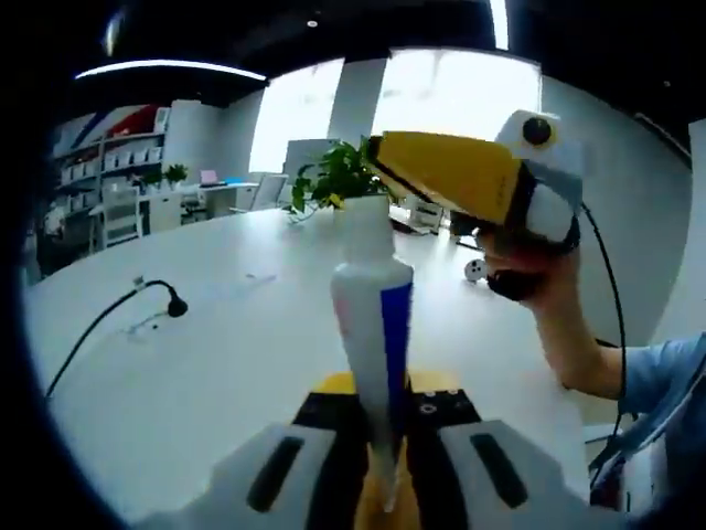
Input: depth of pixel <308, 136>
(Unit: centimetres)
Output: 268.0 cm
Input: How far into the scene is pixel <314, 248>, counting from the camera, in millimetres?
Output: 620 mm
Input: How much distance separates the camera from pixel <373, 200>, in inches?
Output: 2.4 in
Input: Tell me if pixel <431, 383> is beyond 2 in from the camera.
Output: Yes
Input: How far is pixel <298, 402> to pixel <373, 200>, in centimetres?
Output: 21.7 cm
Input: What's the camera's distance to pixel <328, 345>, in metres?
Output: 0.290 m
